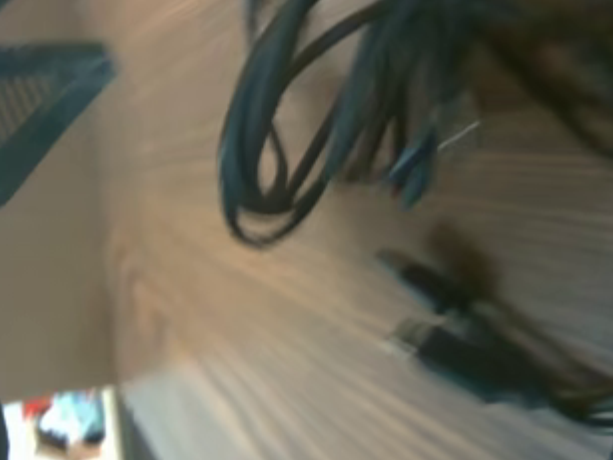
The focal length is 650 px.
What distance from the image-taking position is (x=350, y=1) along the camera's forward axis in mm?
218

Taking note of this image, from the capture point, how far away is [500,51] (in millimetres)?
159

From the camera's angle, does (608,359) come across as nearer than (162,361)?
Yes

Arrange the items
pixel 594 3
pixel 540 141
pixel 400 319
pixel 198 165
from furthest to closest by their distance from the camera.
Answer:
pixel 198 165, pixel 400 319, pixel 540 141, pixel 594 3

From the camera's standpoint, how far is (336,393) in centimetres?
27.7

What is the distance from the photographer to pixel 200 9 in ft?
1.196

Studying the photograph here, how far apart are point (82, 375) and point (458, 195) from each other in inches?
30.32

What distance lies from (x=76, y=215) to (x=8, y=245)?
0.086m

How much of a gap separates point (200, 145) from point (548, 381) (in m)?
0.284

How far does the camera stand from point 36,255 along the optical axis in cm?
80.8

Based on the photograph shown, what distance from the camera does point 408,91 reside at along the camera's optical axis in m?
0.187

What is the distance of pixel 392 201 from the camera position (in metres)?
0.215

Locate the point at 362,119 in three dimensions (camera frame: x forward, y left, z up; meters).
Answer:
(0.205, -0.018, 0.035)

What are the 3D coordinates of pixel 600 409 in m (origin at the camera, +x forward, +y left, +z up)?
(0.150, -0.067, -0.041)

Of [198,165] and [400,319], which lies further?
[198,165]

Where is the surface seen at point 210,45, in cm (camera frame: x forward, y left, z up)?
(35.6, 5.3, 10.3)

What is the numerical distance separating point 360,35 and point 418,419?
13.1 cm

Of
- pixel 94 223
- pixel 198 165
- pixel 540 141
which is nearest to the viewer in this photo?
pixel 540 141

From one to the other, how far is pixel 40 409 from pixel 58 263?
1385 millimetres

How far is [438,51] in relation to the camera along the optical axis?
6.79 inches

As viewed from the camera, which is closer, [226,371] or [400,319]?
[400,319]

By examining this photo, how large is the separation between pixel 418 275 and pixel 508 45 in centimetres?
7.7

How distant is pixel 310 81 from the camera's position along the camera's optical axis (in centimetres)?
25.4
